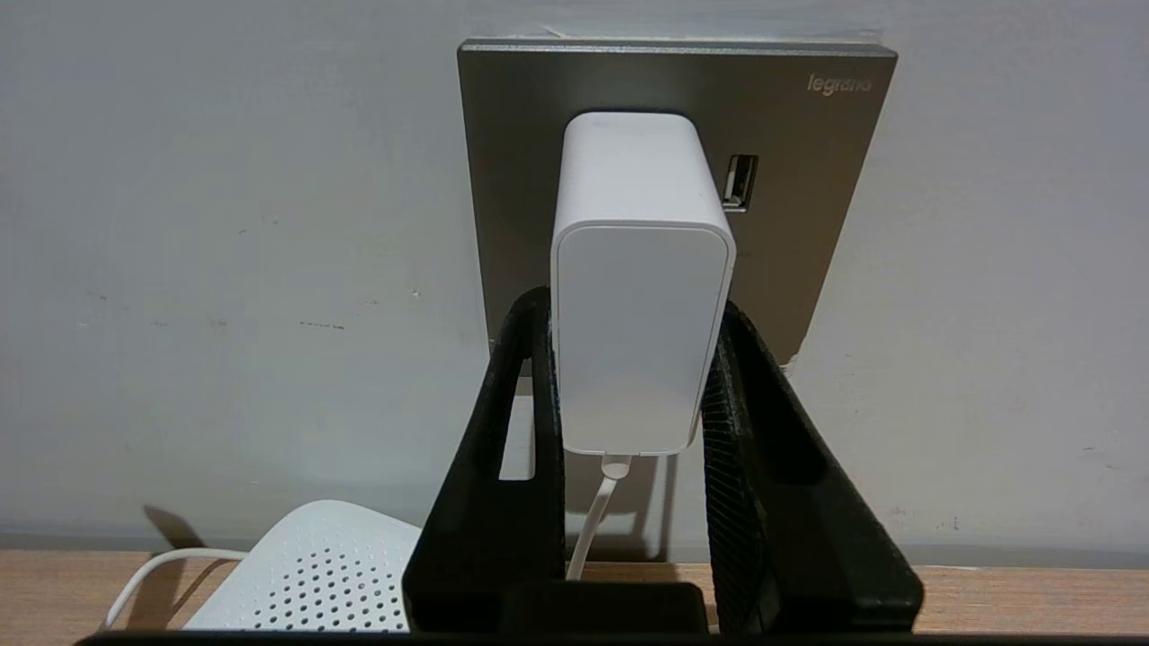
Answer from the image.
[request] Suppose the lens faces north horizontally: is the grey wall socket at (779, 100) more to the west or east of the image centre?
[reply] east
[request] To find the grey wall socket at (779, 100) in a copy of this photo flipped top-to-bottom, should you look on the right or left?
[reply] right
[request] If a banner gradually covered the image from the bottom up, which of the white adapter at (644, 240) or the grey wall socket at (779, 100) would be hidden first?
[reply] the white adapter
